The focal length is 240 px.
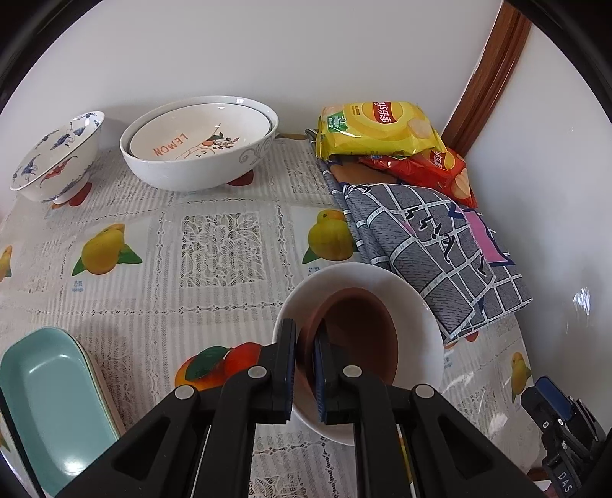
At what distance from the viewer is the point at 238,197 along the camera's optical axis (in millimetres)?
256

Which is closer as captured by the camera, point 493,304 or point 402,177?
point 493,304

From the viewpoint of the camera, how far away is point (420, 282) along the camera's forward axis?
0.581 feet

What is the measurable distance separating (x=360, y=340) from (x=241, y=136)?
300mm

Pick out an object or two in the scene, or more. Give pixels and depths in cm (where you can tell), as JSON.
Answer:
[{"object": "brown bowl", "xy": [359, 337], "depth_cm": 13.7}, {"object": "white bowl", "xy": [416, 302], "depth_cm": 16.3}, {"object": "blue-patterned bowl", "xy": [55, 157]}, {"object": "folded grey cloth", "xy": [432, 245], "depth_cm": 23.9}]

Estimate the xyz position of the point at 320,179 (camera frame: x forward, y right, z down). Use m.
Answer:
(0.303, 0.025, -0.117)

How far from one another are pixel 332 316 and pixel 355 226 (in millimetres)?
147

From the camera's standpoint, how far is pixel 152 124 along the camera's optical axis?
231 millimetres

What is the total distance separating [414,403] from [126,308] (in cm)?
21.7

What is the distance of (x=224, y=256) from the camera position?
0.703ft

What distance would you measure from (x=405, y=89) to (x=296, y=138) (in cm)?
25.0

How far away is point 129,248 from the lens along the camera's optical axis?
188mm

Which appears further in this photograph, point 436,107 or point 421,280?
point 436,107

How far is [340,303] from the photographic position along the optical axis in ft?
0.405

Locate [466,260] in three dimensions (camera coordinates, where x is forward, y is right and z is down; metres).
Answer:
(0.248, 0.210, -0.008)

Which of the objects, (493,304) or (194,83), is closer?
(493,304)

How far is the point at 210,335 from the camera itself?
173 mm

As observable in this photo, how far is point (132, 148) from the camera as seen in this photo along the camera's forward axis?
19.7cm
